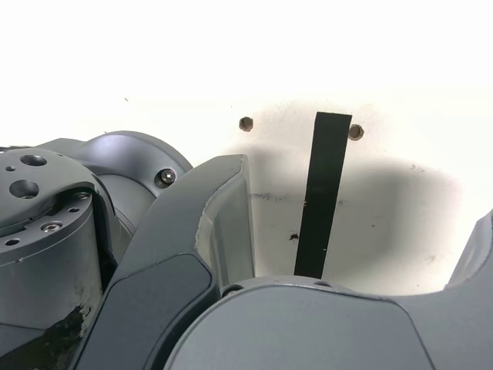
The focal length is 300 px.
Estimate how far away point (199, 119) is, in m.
0.186
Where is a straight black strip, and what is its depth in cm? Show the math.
Location: (322, 193)
Opposite edges: (306, 192), (337, 197)
Apparent size = √((337 - 306)² + (197 - 192)²) = 31 px
True size ≈ 2.0 cm
Distance from the camera = focal length · true size / apparent size = 300 · 2.0 / 31 = 19.4 cm
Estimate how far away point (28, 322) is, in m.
0.099
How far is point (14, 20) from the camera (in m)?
0.180
